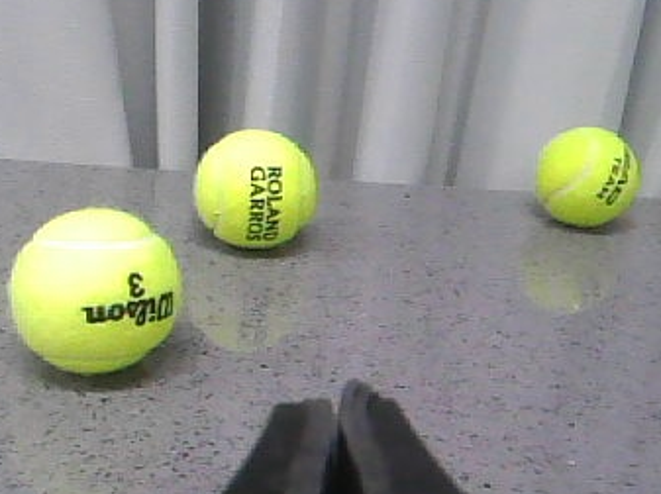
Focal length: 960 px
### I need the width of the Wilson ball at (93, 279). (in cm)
6.5cm

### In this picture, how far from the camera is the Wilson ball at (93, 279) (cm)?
36.5cm

